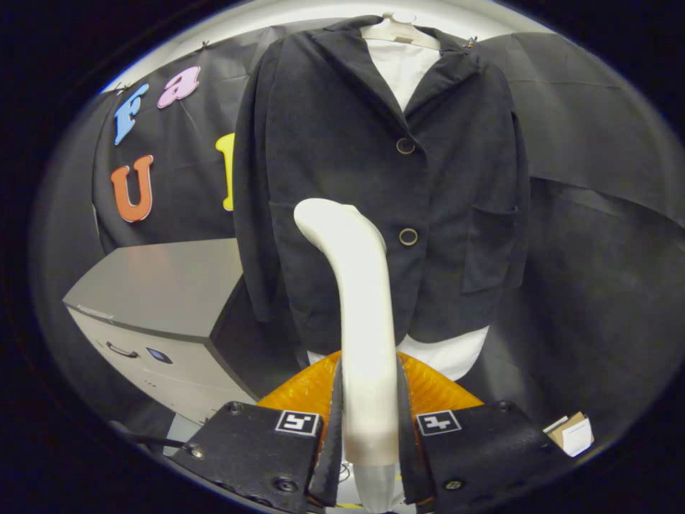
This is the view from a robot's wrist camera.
- Checking: how far is the dark jacket at pixel (354, 157) from my camera right now?
- about 9.2 inches
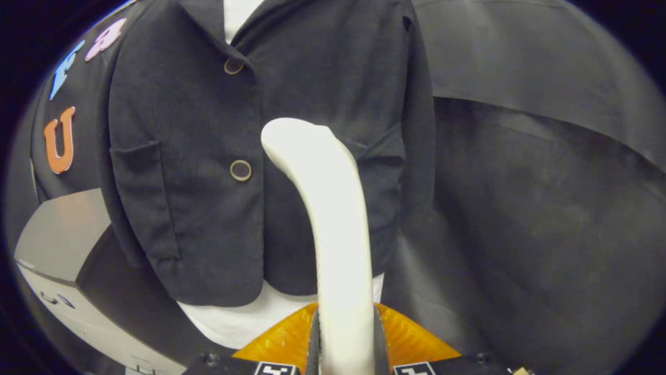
- Checking: how far is the dark corduroy buttoned jacket at pixel (259, 128) from my camera right now?
- about 7.6 inches
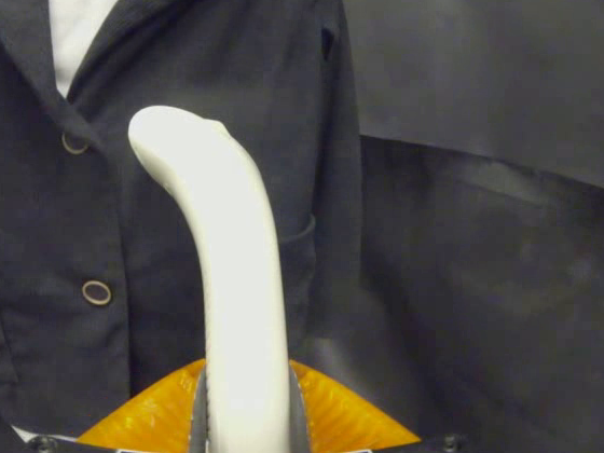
- Checking: how far is the hanging dark jacket at pixel (30, 186) from my camera right now?
- about 6.5 inches
